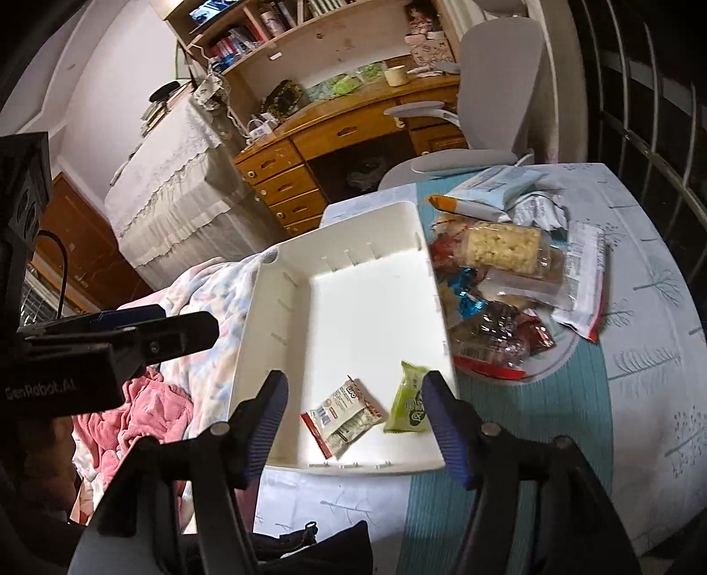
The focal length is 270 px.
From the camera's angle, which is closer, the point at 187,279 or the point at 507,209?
the point at 507,209

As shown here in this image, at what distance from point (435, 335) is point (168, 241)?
186.4 centimetres

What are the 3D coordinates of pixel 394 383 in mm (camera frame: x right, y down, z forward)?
(47, 92, 309)

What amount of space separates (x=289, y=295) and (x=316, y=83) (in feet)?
4.777

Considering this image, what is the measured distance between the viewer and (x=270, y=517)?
26.4 centimetres

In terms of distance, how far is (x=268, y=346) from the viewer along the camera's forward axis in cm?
37.1

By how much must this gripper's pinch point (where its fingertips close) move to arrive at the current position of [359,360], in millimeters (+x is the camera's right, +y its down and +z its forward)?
(6, 35, 216)

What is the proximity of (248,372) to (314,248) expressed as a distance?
0.696 feet

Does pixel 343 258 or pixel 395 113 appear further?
pixel 395 113

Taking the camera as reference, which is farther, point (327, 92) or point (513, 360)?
point (327, 92)

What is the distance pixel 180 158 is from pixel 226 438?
165.0 cm

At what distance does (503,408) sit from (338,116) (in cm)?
113.5

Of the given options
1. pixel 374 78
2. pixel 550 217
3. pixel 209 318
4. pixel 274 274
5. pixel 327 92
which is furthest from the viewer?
pixel 327 92

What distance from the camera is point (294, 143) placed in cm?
104.2

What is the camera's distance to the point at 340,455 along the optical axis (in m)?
0.283

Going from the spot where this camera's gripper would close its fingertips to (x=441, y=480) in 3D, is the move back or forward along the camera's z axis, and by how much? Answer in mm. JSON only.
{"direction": "forward", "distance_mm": 98}

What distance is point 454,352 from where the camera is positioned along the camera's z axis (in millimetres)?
282

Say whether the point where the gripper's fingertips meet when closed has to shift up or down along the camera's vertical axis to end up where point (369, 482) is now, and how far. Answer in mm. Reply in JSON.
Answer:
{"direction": "down", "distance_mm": 161}

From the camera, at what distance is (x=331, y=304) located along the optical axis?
0.418 m

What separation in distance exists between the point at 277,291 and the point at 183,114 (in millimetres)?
1384

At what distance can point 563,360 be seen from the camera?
23.5 cm

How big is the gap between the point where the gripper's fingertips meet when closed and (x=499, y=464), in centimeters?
8.1

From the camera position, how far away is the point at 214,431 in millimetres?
73

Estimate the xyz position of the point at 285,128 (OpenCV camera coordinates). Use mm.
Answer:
(-331, -847, 1070)

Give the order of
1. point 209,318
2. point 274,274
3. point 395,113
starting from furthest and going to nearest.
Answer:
point 395,113
point 274,274
point 209,318

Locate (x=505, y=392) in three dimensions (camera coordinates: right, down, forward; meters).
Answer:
(0.163, 0.095, 0.249)

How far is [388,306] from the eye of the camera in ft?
1.223
